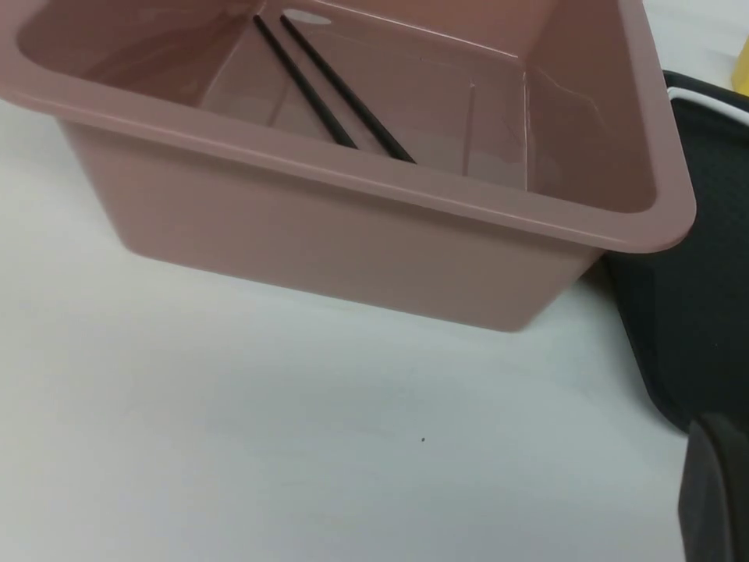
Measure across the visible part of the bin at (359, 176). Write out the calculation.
Actual size: about 20.3 cm
Edge pixels: (81, 165), (686, 165)
Size in pixels = 686 - 81 = 605 px
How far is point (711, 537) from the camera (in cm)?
10.1
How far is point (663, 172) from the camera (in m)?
0.248
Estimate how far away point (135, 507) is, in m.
0.210
